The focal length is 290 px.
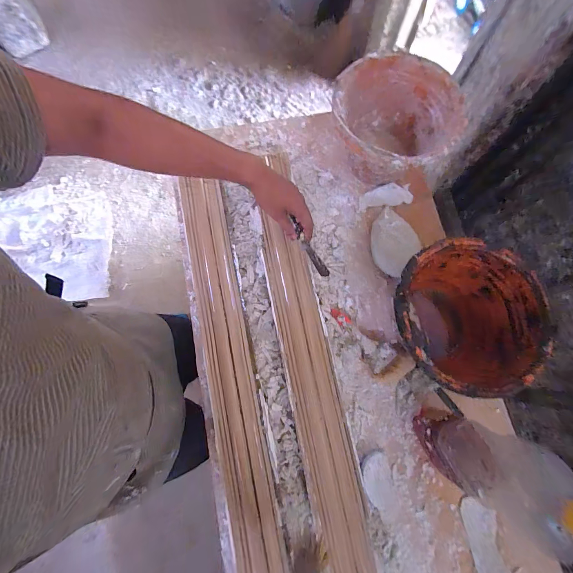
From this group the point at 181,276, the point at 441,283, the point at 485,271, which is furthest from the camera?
the point at 181,276

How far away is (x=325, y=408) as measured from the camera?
21.15 inches

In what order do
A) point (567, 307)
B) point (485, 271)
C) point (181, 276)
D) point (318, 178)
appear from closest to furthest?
point (485, 271) → point (318, 178) → point (567, 307) → point (181, 276)

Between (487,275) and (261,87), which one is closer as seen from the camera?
(487,275)

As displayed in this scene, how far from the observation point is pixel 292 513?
511 millimetres

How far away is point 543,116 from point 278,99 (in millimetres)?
1320

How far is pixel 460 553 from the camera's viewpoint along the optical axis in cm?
54.1

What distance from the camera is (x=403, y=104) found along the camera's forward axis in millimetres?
638

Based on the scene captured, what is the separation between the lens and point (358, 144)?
20.90 inches

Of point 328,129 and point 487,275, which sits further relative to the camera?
point 328,129

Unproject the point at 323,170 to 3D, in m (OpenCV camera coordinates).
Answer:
(0.088, -0.276, 0.688)

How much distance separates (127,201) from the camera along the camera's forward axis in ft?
5.13

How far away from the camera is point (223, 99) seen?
170.4 centimetres

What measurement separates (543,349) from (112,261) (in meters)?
1.65

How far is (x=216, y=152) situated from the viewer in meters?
0.43

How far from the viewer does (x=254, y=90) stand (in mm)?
1716

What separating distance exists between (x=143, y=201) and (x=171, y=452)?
1.40m

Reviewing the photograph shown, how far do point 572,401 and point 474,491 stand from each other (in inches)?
30.15

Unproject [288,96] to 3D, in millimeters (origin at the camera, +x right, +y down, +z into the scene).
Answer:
(13, -1138, 1721)

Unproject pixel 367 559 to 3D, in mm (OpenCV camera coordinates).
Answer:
(137, 460, 486)

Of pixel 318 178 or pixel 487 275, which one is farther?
pixel 318 178

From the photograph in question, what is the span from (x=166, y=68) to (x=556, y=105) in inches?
74.97

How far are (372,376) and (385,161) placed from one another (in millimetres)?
423
